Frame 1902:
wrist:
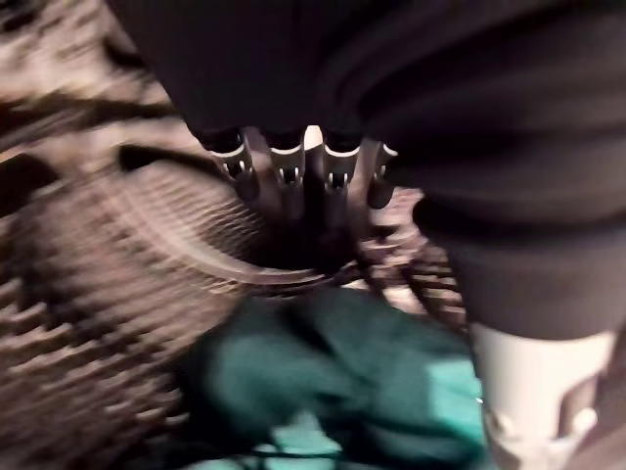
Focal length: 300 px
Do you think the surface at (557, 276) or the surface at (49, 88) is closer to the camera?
The surface at (557, 276).
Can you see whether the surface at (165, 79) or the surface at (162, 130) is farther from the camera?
The surface at (162, 130).
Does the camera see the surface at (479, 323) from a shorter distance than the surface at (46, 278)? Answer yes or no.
Yes.
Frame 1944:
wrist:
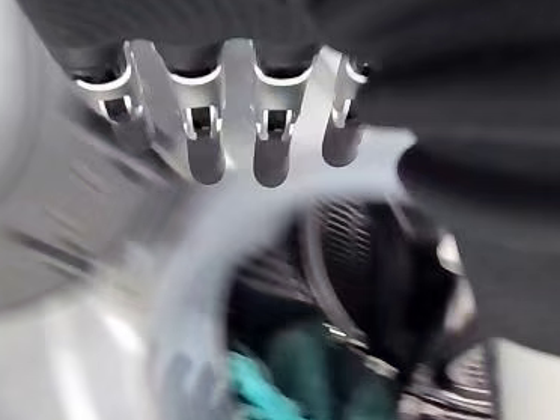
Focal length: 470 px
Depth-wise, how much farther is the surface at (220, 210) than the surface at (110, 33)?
19.1 cm.
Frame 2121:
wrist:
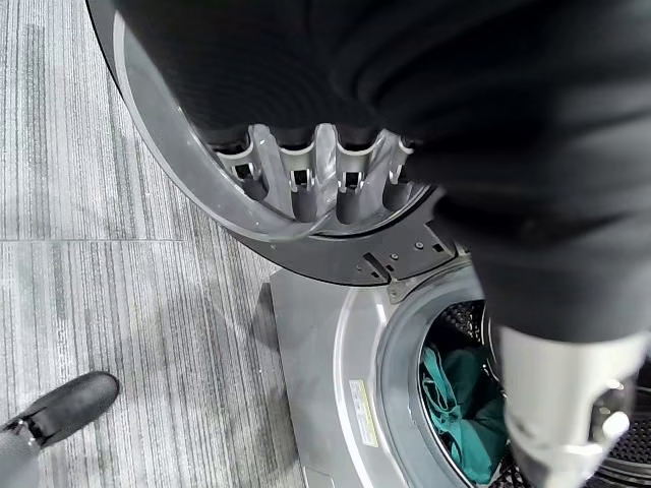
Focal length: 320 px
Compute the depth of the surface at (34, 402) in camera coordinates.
45.3 cm.
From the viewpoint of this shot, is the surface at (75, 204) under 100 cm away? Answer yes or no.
Yes.
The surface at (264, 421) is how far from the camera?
60.9 cm.
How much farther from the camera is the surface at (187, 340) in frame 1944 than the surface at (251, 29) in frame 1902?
27.9 cm.
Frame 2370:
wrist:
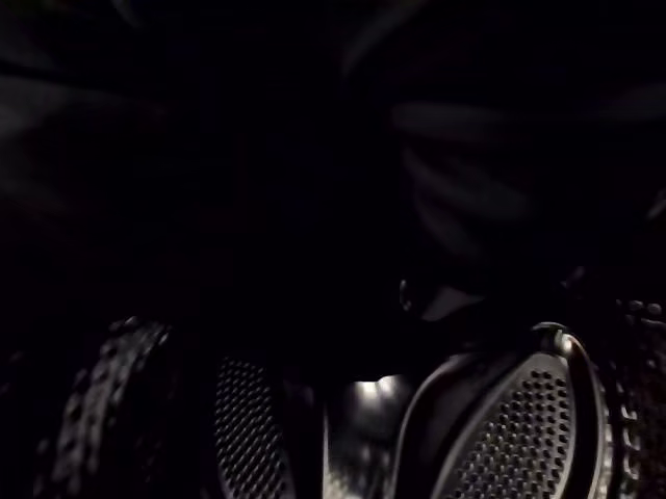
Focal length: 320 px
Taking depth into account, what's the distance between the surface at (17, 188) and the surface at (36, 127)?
1.7 cm.
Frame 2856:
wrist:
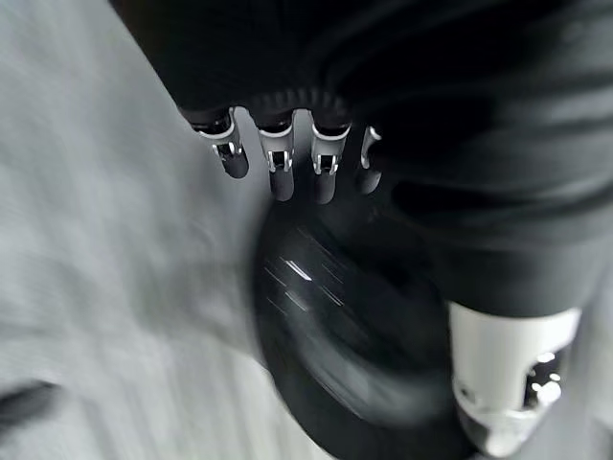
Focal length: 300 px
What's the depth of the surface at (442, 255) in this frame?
7.8 cm.
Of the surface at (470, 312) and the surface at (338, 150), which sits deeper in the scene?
The surface at (338, 150).
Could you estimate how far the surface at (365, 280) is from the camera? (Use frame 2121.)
39.3 cm.
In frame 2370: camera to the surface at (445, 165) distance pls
8.5 cm.
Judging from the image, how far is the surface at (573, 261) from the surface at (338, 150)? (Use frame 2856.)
10.6 cm.
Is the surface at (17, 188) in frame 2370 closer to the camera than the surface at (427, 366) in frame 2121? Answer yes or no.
Yes.
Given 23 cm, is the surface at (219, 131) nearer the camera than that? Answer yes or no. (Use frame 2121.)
Yes.
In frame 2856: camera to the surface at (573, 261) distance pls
6.8 cm.
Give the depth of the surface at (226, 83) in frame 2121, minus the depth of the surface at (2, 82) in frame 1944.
-13.5 cm.
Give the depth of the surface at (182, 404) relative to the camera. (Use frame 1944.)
34.3 cm.
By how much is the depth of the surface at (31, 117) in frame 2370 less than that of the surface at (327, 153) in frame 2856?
7.4 cm.
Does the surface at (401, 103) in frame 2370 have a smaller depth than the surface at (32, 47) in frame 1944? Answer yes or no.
Yes.
